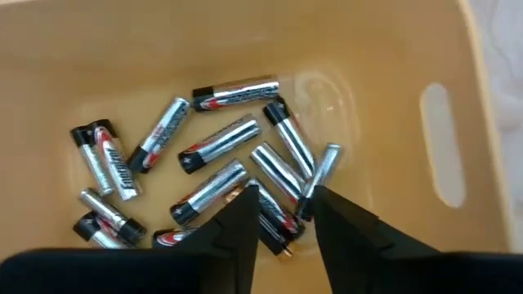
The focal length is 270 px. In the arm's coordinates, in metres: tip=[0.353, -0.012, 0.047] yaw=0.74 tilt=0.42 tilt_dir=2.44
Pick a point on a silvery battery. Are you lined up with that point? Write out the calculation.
Silvery battery: at (280, 172)
Going straight down, the gripper lands at: (286, 185)
Error right in the image ≈ -0.003 m
Error up in the image ≈ 0.007 m
Image right, in the arm's axes = (cos(yaw), sin(yaw)) = (cos(0.74), sin(0.74)) = (0.738, 0.674)
Image up, in the arm's axes = (-sin(yaw), cos(yaw)) = (-0.674, 0.738)
Move = error right × image right + error up × image up = -0.003 × (0.738, 0.674) + 0.007 × (-0.674, 0.738) = (-0.007, 0.003) m
Target = tip + move = (0.353, -0.012) + (-0.007, 0.003) = (0.346, -0.009) m
Length of the move = √((-0.007)² + 0.003²) = 0.008 m
Lined up (within 0.02 m)? 0.008 < 0.02, so yes
